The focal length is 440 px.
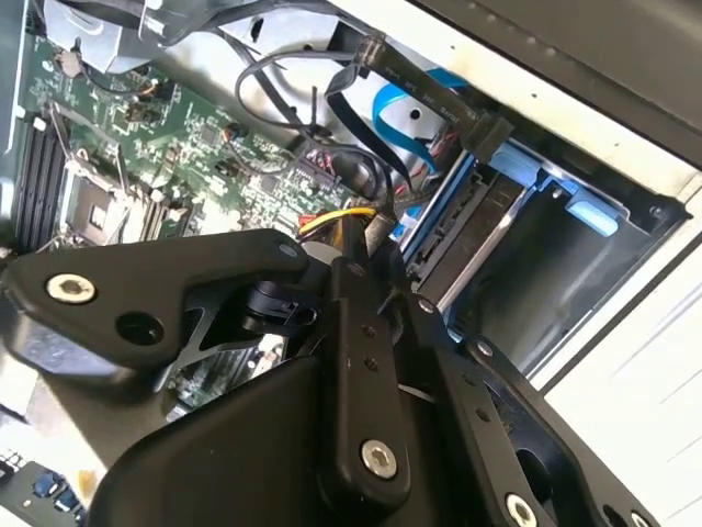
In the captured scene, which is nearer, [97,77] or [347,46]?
[347,46]

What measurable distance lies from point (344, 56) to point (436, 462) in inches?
7.15

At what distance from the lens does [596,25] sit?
11.9cm

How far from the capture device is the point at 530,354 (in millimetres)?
184

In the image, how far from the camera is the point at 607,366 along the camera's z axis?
15.3 cm

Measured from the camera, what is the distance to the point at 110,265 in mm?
76

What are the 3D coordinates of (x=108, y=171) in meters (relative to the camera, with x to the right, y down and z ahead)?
(-0.206, -0.077, 0.365)

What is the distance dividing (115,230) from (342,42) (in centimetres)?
28.3

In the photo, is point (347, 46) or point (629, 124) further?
point (347, 46)

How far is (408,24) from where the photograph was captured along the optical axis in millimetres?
132

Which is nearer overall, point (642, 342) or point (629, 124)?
point (629, 124)

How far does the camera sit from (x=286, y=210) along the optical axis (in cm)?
33.1

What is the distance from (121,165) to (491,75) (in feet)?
1.011

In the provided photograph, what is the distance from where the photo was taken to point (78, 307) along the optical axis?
66 mm

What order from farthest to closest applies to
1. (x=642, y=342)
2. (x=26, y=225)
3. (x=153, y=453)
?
(x=26, y=225)
(x=642, y=342)
(x=153, y=453)

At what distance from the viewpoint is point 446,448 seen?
0.255ft

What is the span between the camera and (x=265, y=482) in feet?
0.198

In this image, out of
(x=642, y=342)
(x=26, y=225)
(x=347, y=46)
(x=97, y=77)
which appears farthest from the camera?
(x=26, y=225)

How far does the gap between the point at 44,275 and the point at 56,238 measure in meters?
0.411

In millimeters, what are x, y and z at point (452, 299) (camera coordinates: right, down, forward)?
(43, 15, 181)

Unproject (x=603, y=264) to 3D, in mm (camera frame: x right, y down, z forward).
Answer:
(102, 1, 173)
